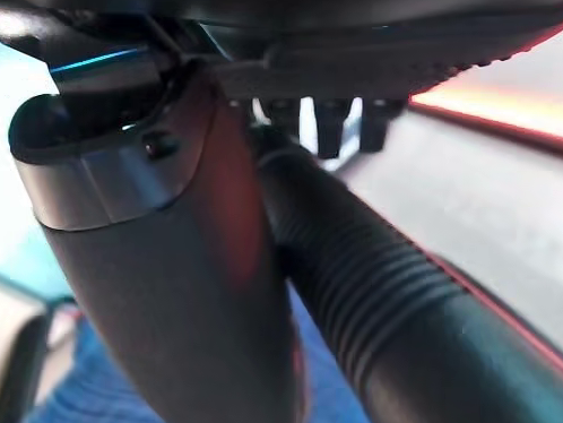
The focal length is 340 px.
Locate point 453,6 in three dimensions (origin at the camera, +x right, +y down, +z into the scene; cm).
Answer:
(2.6, -3.1, 4.9)

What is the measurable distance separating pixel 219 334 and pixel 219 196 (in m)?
0.028

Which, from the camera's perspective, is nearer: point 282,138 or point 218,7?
point 218,7

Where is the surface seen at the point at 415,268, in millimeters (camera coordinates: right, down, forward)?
(25, 11, 63)

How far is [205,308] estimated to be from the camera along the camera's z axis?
68mm

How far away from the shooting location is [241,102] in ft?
0.255

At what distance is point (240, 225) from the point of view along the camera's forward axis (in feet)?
0.223

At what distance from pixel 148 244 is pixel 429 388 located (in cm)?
5.1

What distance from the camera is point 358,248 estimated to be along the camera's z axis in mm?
68

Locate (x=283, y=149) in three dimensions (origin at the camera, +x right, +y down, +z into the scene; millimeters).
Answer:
(1, -17, 91)

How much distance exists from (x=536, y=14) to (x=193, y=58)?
57 mm

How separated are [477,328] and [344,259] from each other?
0.083ft

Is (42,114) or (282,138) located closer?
(42,114)

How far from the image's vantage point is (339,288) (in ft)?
0.214

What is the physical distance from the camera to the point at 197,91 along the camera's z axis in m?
0.060

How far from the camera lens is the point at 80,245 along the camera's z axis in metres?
0.061

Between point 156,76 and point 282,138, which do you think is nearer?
point 156,76

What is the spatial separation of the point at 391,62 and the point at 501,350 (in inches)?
2.02

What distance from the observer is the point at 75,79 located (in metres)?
0.056

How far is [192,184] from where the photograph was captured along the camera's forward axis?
60 millimetres

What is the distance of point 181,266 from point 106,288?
0.046 feet
